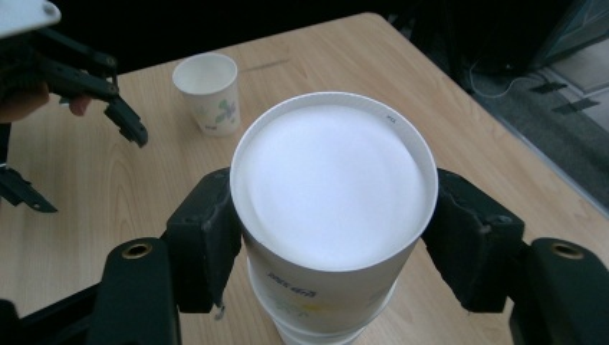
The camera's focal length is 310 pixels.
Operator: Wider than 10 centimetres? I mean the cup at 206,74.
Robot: no
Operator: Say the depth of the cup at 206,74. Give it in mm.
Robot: The cup at 206,74 sits about 379 millimetres away.
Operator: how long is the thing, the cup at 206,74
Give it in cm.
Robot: It comes to about 9.5 centimetres.
